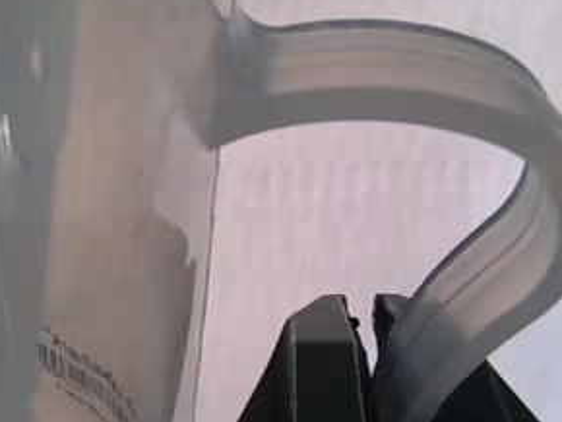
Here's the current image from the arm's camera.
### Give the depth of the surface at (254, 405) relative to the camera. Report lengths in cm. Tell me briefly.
Looks like 7 centimeters.

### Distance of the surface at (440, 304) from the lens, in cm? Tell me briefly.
Roughly 8 centimeters.

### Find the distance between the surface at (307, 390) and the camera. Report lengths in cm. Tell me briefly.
Looks like 7 centimeters.

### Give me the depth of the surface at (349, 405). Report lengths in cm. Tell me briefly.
About 7 centimeters from the camera.

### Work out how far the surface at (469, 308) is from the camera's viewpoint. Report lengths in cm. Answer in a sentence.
The depth is 8 centimeters.

